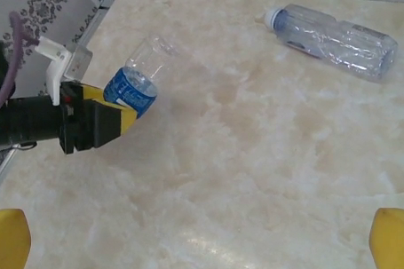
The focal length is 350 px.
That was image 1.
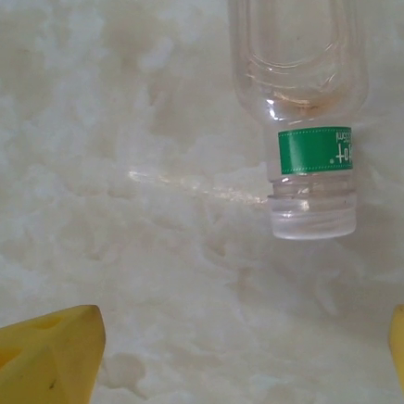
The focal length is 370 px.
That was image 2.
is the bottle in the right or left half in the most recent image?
right

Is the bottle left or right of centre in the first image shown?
right

